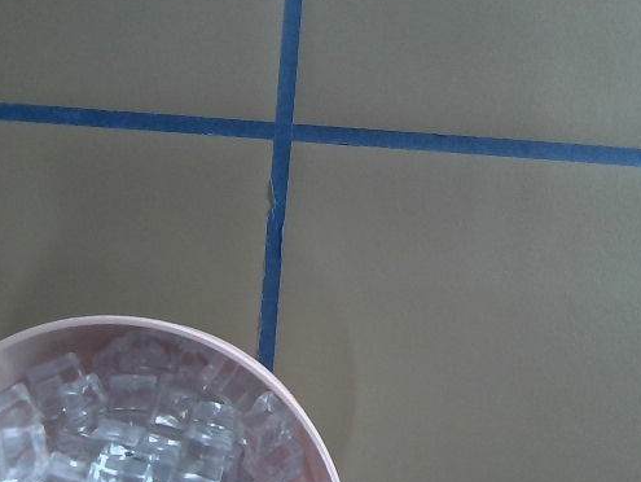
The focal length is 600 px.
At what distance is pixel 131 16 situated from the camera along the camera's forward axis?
1.134 ft

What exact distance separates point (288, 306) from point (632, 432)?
8.38 inches

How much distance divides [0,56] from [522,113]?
0.301 m

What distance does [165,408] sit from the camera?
0.296 meters

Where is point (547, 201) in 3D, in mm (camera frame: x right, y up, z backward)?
(130, 23, -342)

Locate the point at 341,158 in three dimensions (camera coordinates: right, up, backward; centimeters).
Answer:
(1.2, 4.7, -34.4)

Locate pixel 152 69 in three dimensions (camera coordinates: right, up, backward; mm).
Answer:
(-96, 98, -346)

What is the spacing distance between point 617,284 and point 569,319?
3.4 centimetres

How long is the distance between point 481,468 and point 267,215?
19.2 cm

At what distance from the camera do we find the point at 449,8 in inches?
13.43

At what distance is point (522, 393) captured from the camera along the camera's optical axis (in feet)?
1.130

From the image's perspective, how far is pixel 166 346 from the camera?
298 millimetres

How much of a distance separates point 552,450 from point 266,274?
19.5cm

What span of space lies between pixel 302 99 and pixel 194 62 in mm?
65

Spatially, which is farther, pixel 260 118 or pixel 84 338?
pixel 260 118

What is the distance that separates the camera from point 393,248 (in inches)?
13.55

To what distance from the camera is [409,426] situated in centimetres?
34.6

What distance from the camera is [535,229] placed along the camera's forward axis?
13.48 inches

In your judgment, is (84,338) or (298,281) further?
(298,281)

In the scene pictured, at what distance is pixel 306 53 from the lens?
0.343m
